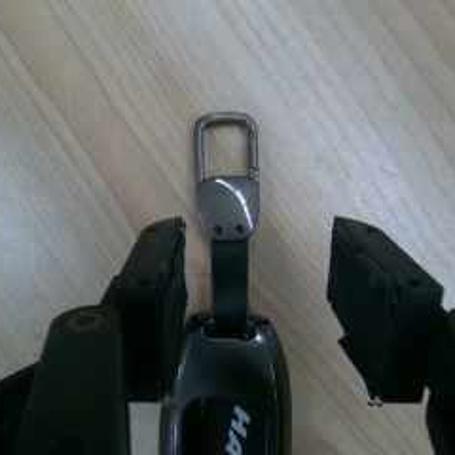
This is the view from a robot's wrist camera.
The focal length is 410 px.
- Hey, can you tell me if the grey metal key clip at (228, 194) is narrower than 1 centimetre? Return JSON.
- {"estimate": false}
- When the dark key fob is moved to the grey metal key clip, is the motion up or down in the image? Return JSON.
- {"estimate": "up"}
